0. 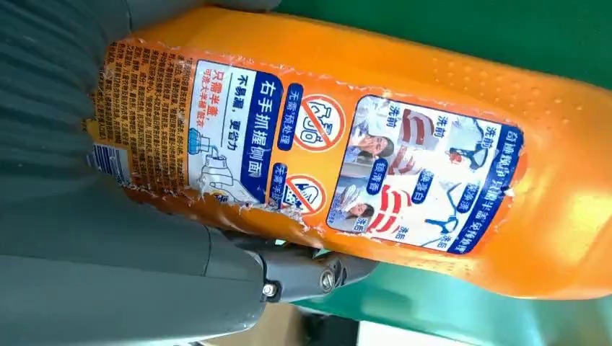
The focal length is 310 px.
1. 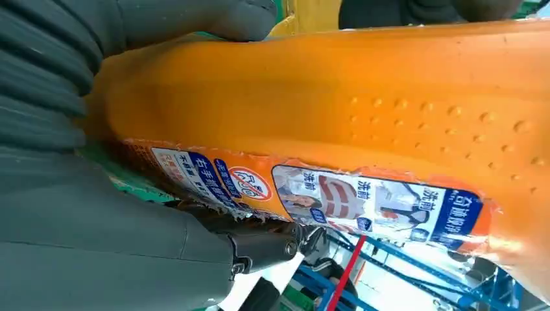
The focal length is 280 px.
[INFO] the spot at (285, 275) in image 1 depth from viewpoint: 105.1 cm
